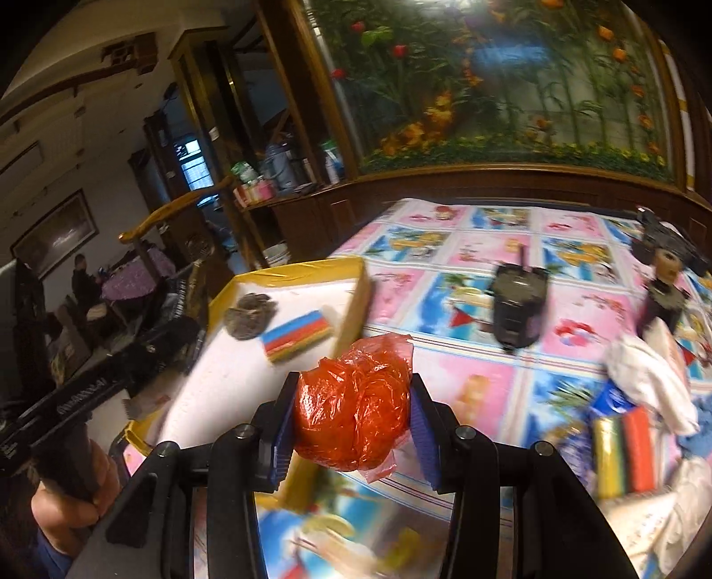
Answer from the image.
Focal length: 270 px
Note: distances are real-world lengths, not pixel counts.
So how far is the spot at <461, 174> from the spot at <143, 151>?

approx. 4.743 meters

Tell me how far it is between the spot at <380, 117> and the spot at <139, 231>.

approx. 1.259 meters

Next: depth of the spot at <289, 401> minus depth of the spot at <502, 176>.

approx. -0.892 meters

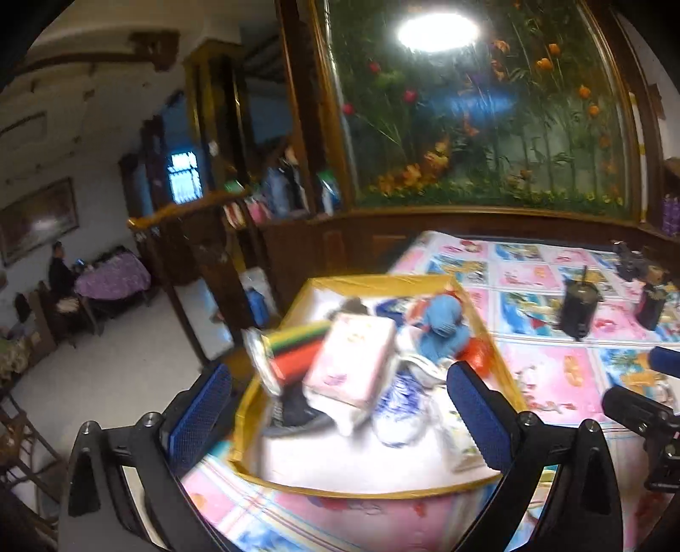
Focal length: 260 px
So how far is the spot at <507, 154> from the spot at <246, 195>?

approx. 1.298 meters

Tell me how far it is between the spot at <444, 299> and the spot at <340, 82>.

approx. 1.676 meters

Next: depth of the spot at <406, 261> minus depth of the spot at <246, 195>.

approx. -0.303 meters

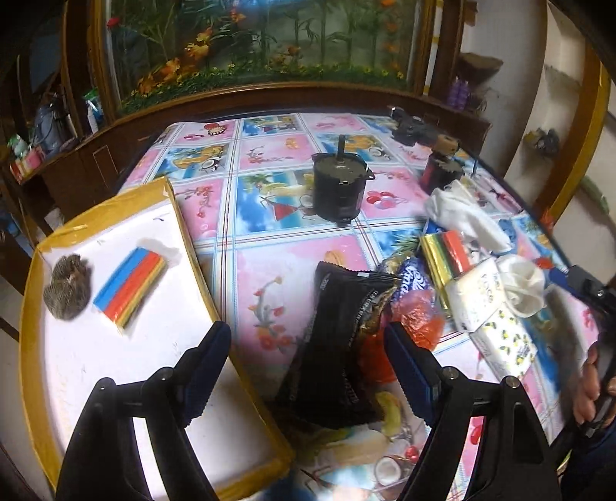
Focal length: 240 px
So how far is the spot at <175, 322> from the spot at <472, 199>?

approx. 0.334 meters

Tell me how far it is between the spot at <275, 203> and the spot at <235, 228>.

approx. 0.062 meters

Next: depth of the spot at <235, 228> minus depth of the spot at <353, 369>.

approx. 0.118 meters

